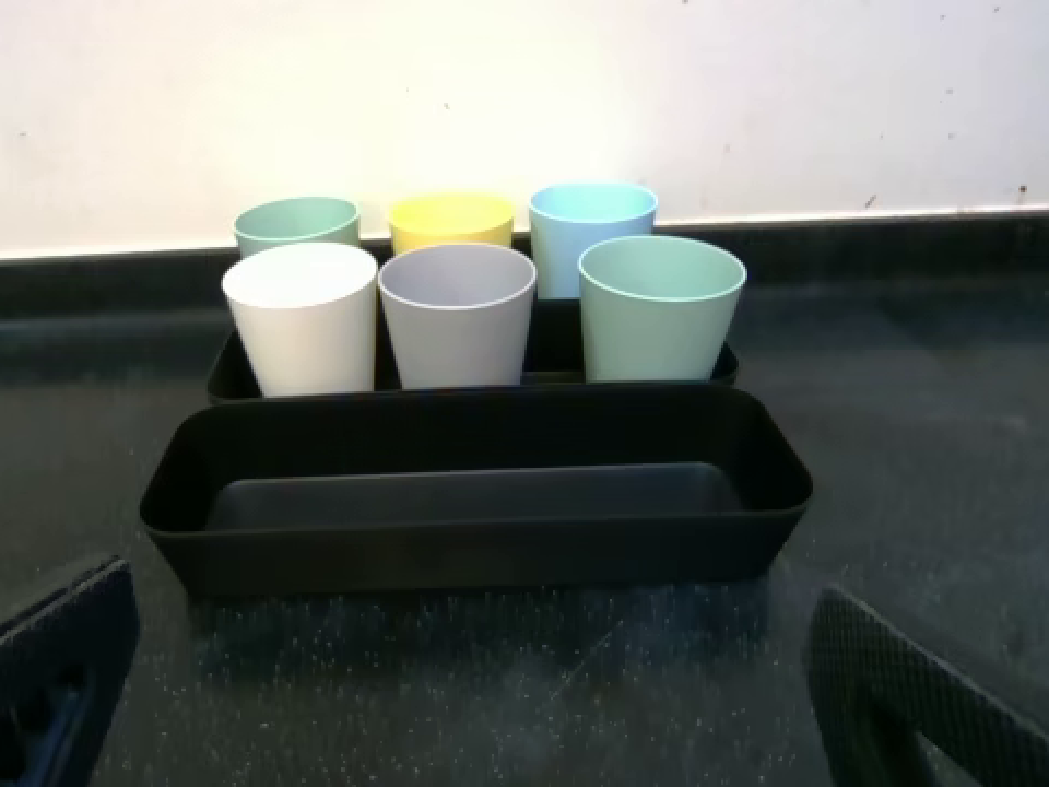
How wide must the gripper open to fit around the green cup at pixel (652, 331)?
approximately 6.7 centimetres

In the real world, how long is the black tray at pixel (632, 482)?
approximately 25.9 centimetres

